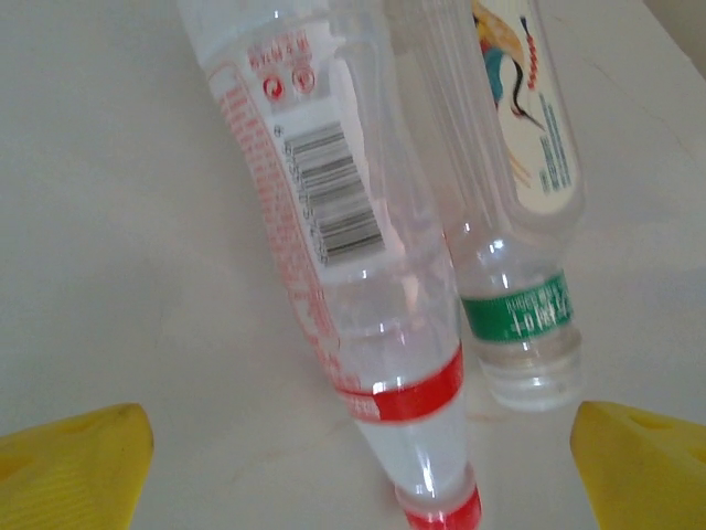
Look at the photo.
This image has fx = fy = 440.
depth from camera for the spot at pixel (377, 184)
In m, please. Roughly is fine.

0.12 meters

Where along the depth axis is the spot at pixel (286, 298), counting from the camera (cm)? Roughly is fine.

16 centimeters

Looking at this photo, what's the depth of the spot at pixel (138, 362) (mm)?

139 millimeters

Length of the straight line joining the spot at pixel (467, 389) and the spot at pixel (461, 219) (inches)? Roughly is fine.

3 inches

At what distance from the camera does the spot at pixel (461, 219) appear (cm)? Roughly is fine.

15 centimeters

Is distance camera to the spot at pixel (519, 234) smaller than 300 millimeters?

yes

